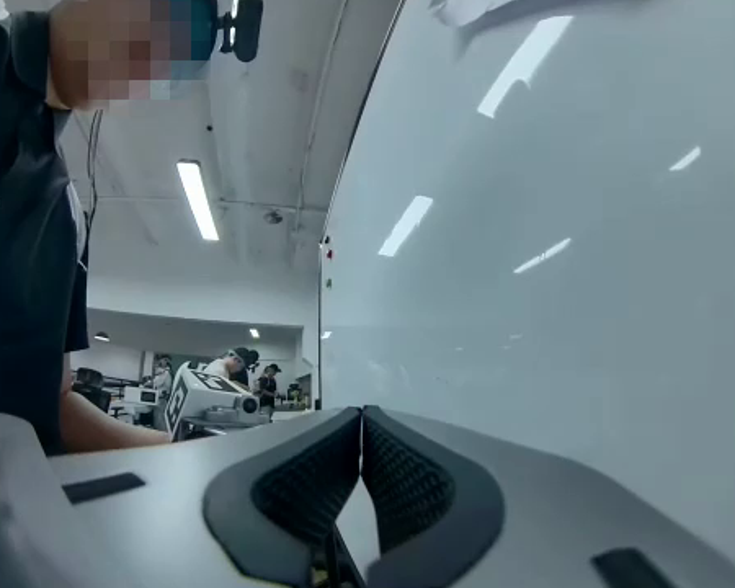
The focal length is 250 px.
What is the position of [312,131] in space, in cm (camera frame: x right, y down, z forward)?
(-46.4, -137.2, 184.0)

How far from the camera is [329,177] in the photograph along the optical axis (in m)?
2.343

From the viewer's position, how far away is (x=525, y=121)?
0.107 meters

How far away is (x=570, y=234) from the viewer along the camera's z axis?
0.293 ft

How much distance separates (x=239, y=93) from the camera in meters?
1.537

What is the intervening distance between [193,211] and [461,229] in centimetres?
289.0

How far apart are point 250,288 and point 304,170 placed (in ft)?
7.558

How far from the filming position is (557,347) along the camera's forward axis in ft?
0.308

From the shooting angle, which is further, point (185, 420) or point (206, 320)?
point (206, 320)

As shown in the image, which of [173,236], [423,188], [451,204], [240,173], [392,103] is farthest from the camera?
[173,236]

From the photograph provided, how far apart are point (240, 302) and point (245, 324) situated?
0.347 metres

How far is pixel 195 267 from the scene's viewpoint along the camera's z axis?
11.546 feet

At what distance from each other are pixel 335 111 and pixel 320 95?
179mm

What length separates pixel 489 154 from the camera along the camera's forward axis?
136mm

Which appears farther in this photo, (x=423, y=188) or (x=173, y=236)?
(x=173, y=236)

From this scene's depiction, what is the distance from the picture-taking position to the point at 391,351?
26.9 centimetres

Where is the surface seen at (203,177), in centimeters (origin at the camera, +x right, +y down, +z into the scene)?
(-147.3, -104.3, 185.8)

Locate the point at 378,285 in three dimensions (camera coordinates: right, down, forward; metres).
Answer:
(0.014, -0.012, 0.322)

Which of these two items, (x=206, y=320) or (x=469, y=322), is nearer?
(x=469, y=322)

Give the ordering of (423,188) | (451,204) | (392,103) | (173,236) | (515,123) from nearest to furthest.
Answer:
(515,123), (451,204), (423,188), (392,103), (173,236)

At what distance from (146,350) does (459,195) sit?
525.1 cm

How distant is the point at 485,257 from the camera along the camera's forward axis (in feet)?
0.466

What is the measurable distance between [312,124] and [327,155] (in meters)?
0.342
